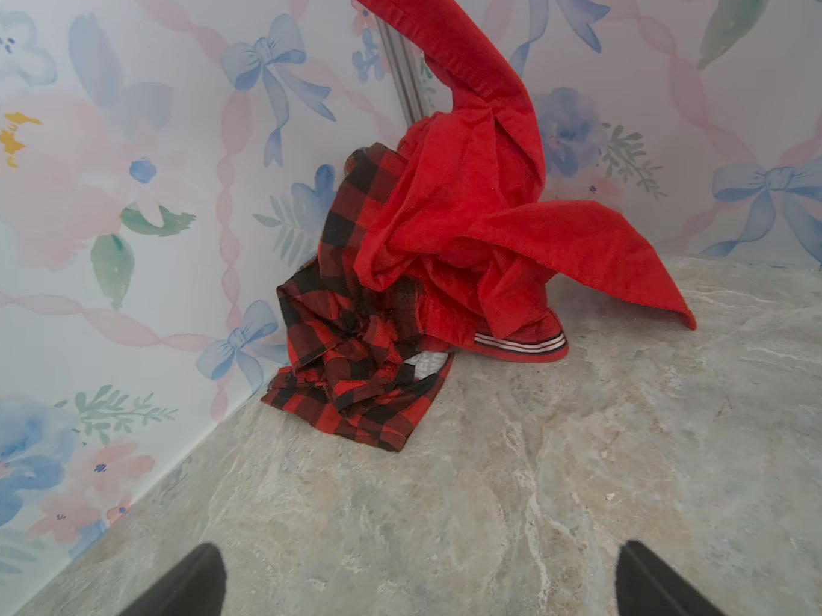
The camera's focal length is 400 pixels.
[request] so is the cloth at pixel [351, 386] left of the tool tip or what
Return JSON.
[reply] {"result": true}
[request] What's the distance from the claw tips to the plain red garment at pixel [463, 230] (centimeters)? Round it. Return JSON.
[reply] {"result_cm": 38}
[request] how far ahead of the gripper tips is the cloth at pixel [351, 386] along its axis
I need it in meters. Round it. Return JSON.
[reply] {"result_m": 0.36}
